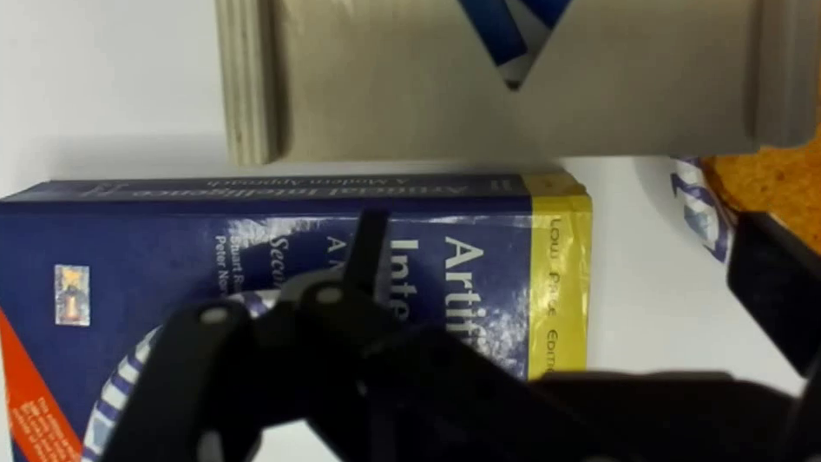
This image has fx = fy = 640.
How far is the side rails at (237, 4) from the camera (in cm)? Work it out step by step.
Physical size ≈ 1.3 cm
Opposite edges: (215, 6), (272, 1)
Size in the image = √((272 − 215)² + (6 − 1)²) = 57 px
Distance = focal length × physical size ÷ size in the image = 640 × 1.3 ÷ 57 = 14.6 cm
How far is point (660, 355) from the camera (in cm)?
30.6
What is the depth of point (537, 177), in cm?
28.8
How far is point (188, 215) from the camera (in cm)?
25.6
